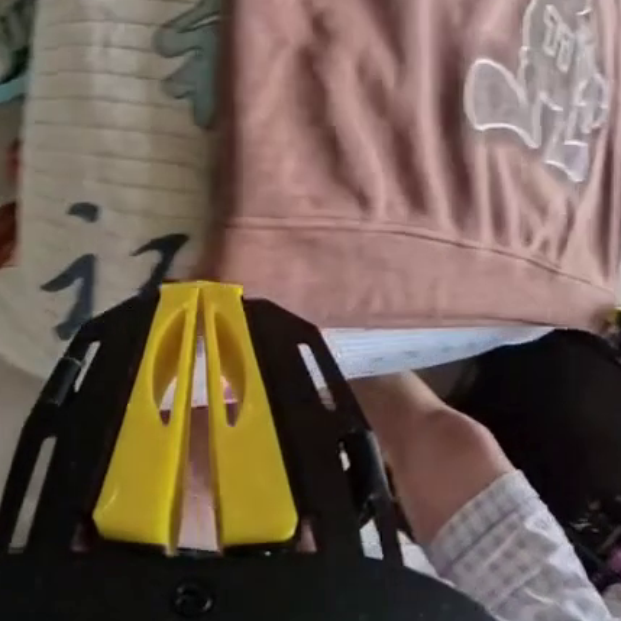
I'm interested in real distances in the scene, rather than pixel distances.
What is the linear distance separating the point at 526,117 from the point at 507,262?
3.82 inches

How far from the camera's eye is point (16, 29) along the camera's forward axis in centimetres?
21.2

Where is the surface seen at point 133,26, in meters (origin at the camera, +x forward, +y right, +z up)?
(0.116, -0.060, 0.105)

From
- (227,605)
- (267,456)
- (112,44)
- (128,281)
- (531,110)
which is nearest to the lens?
(227,605)

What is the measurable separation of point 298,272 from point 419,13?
0.452ft

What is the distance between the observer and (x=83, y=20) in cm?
11.0

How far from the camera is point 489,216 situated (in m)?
0.241

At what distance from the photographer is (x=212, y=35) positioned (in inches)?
4.97

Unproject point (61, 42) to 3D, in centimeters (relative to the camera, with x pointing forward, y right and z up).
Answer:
(11.4, -9.1, 10.4)

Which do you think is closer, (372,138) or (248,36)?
(248,36)

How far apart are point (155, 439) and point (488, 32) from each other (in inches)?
10.24

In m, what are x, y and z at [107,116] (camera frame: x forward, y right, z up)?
(0.127, -0.073, 0.073)

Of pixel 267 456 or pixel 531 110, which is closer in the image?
pixel 267 456

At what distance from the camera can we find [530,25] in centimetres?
21.8

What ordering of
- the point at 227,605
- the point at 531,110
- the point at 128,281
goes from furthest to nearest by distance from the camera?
the point at 531,110, the point at 128,281, the point at 227,605

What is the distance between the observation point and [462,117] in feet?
0.668

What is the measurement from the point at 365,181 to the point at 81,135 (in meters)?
0.119

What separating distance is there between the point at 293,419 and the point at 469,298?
0.206 meters

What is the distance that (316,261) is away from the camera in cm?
17.5

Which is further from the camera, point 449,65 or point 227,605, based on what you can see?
point 449,65

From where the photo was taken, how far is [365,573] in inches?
2.15

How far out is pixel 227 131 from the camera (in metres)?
0.136

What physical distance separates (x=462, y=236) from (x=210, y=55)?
0.167m
